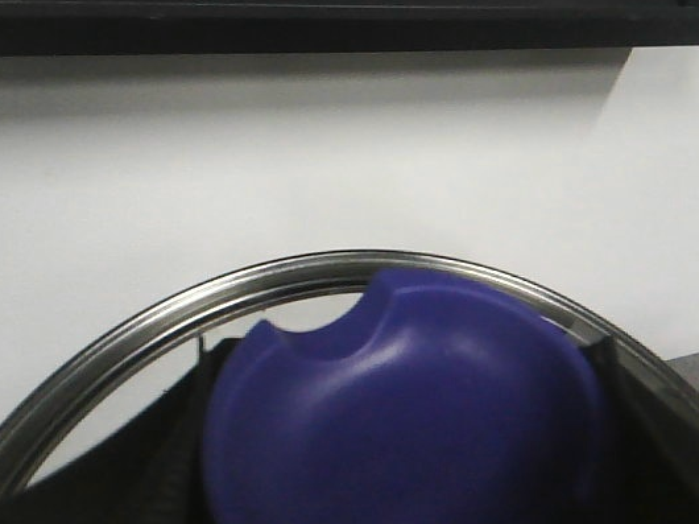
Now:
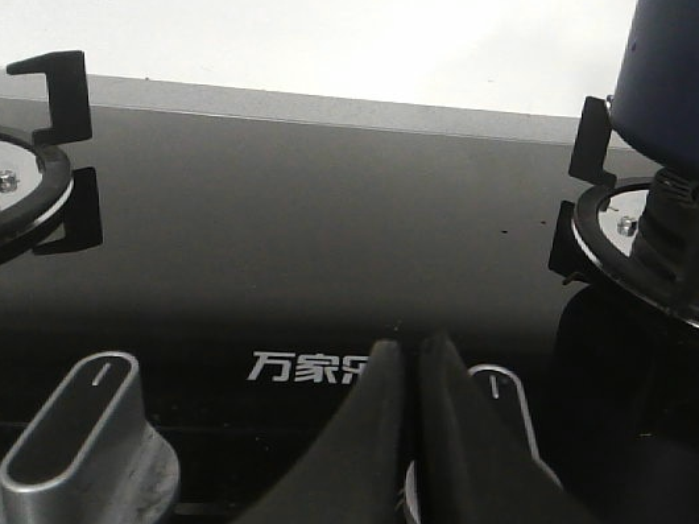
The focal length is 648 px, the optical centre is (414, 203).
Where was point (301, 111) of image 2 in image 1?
out of view
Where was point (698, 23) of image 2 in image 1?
out of view
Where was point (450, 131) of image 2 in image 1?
out of view
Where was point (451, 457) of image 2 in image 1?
on the gripper
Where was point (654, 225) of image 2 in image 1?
out of view
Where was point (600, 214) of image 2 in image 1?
out of view
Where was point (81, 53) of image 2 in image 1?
out of view
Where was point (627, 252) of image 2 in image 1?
out of view
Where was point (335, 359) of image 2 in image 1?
out of view
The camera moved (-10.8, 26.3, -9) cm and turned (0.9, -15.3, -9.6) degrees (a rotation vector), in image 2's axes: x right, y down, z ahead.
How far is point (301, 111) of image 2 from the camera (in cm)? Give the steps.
Same point in image 1: out of view, so can't triangulate
Depth by eye ≈ 51.0 cm
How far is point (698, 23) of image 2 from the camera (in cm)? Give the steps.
Same point in image 1: out of view, so can't triangulate
Depth by eye ≈ 25.6 cm
